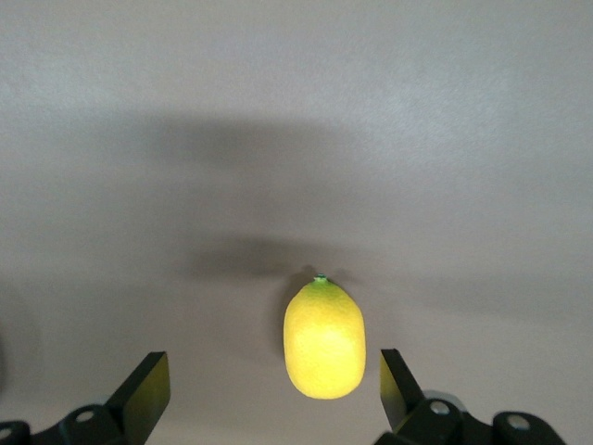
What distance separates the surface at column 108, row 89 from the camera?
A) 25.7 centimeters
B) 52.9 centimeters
A) 25.7 centimeters
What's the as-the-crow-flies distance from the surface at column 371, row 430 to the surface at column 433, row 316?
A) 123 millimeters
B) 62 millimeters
A) 123 millimeters
